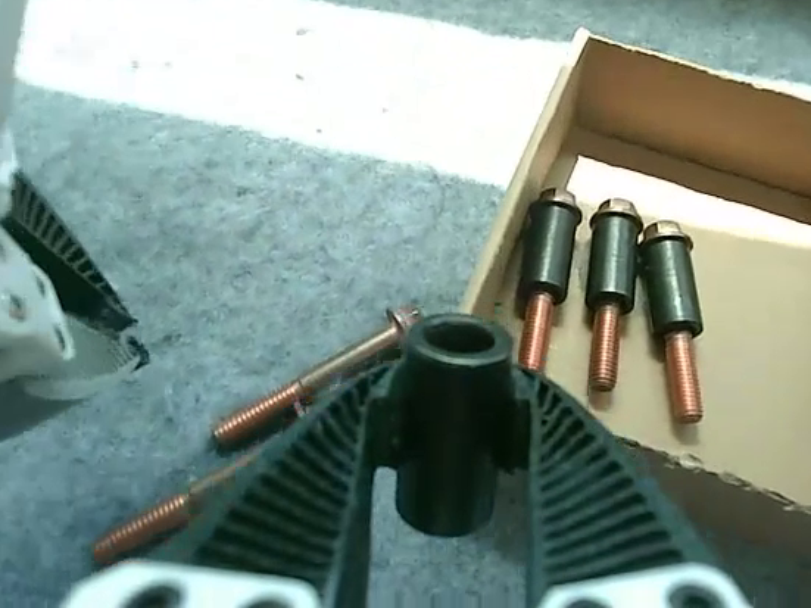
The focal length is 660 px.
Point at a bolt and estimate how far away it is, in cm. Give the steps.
Location: (674, 314)
Edges: (662, 221), (688, 422)
Size in the image = √((688 - 662)² + (422 - 221)²) = 203 px
True size ≈ 7.5 cm
Depth = focal length · true size / size in the image = 660 · 7.5 / 203 = 24.4 cm
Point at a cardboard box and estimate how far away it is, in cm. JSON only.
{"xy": [805, 202], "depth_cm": 28.8}
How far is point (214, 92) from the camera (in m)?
0.292
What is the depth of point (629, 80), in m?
0.270
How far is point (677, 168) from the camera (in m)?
0.292
